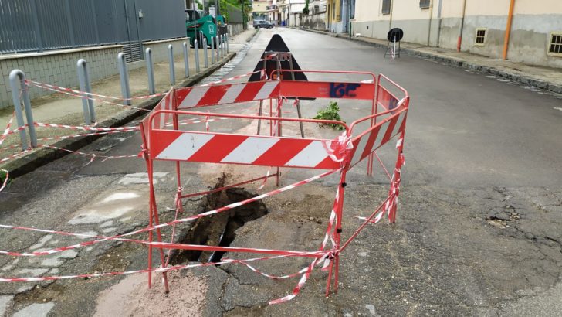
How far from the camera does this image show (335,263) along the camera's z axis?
10.0ft

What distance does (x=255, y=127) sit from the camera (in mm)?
7328

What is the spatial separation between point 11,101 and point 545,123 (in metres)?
9.83

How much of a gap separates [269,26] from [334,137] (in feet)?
248

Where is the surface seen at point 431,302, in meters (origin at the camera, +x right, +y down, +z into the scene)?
(1.00, 0.96, 2.88)

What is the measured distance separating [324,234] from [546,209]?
2317 millimetres

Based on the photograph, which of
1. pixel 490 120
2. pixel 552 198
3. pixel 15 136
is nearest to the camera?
pixel 552 198

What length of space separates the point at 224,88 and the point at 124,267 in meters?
2.27

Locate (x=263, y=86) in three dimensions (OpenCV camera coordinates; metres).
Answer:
(-0.21, -0.87, 5.20)

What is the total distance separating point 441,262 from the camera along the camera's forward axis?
3.36 m

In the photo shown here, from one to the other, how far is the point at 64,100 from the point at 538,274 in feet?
29.3

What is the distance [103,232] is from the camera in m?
3.79

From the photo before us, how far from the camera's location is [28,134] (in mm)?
6125

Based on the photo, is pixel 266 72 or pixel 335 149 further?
pixel 266 72

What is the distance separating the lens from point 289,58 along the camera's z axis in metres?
6.20

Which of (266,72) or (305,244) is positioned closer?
(305,244)

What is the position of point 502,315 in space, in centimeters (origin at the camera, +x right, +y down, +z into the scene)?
(142, 100, 277)

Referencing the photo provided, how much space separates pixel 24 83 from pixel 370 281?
16.6 ft

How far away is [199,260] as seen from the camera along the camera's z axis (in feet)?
12.6

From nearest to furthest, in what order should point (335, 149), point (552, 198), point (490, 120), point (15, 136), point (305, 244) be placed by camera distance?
point (335, 149) → point (305, 244) → point (552, 198) → point (15, 136) → point (490, 120)

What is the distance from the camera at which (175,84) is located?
1136cm

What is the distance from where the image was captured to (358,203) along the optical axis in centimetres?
441

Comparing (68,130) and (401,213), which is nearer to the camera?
(401,213)
